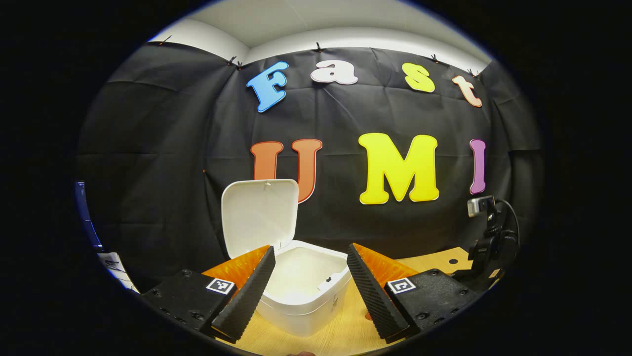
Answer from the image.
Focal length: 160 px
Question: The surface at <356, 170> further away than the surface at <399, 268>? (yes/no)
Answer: Yes

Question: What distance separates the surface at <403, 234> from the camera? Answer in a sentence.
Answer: In this image, the depth of the surface at <403, 234> is roughly 0.558 m.

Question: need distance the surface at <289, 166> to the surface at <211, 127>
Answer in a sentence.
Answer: The distance from the surface at <289, 166> to the surface at <211, 127> is 0.479 m.

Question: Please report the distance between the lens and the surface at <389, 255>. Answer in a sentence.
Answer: The distance between the lens and the surface at <389, 255> is 0.579 m.

